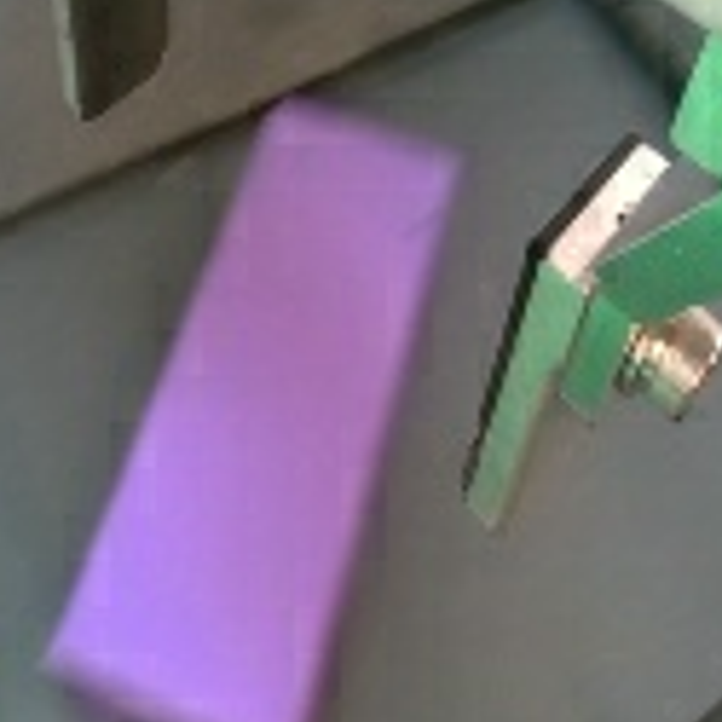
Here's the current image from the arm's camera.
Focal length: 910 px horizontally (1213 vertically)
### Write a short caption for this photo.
Purple block beside a green gripper

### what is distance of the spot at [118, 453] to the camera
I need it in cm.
It's roughly 26.2cm from the lens.

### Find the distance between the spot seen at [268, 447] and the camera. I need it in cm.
It's about 22.7cm away.

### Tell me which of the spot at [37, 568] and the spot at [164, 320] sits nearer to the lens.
The spot at [37, 568] is closer.

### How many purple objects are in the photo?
Just one

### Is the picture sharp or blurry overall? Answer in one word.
Blurry

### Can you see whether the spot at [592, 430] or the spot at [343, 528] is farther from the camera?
That's the spot at [592, 430].

